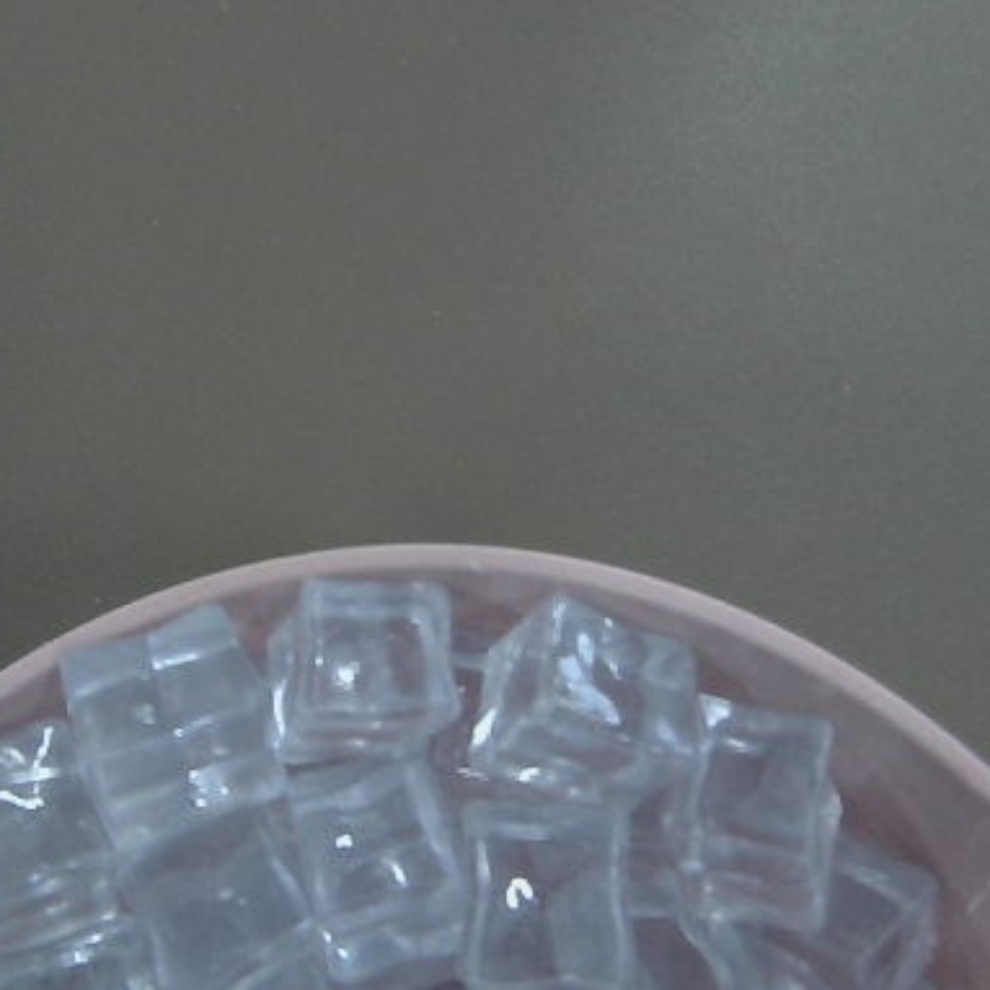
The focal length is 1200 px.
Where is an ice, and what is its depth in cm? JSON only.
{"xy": [169, 704], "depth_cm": 16.1}
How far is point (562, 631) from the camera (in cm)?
16.3
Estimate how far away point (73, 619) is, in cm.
26.3
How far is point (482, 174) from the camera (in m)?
0.294
